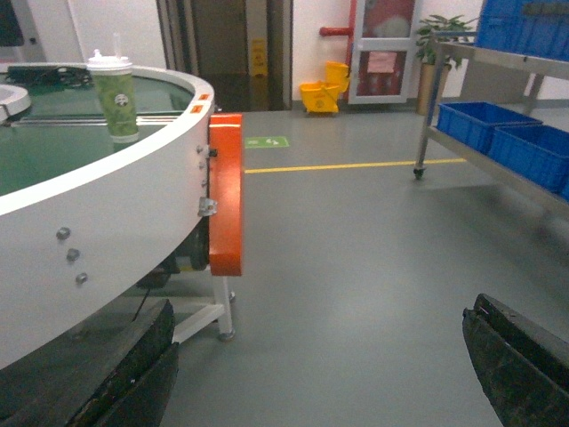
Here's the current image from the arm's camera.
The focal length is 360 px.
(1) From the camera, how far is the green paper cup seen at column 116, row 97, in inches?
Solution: 30.9
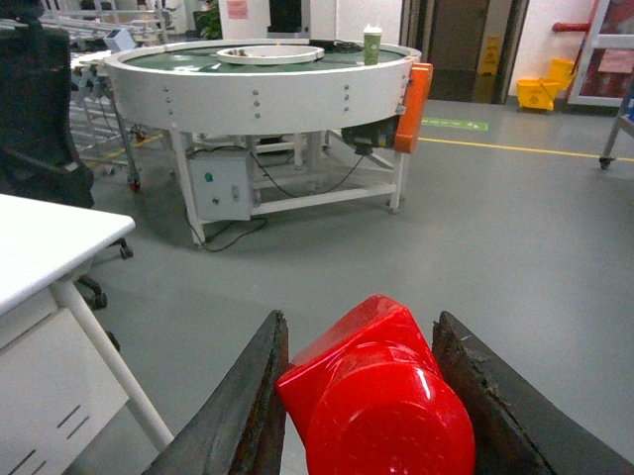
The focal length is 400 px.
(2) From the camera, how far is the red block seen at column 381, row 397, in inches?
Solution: 2.5
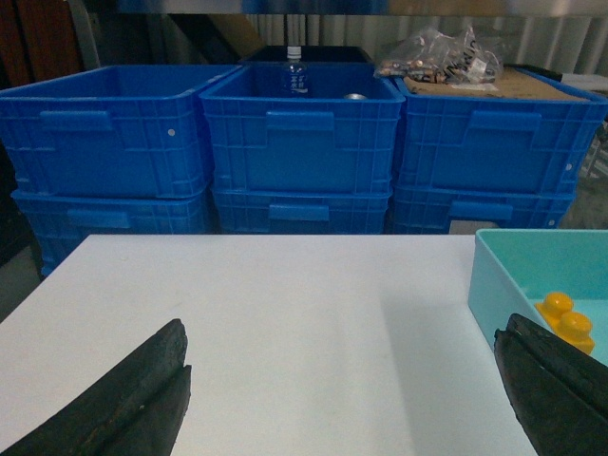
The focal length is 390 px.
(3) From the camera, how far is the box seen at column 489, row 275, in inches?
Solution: 16.3
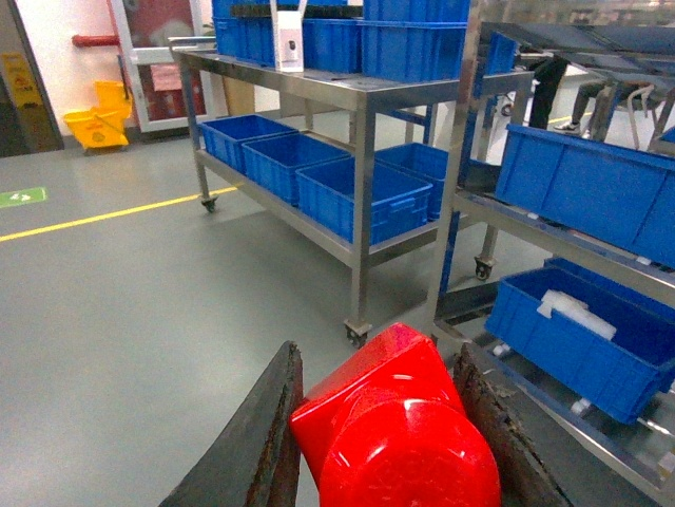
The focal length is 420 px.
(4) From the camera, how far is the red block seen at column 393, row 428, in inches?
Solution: 2.7
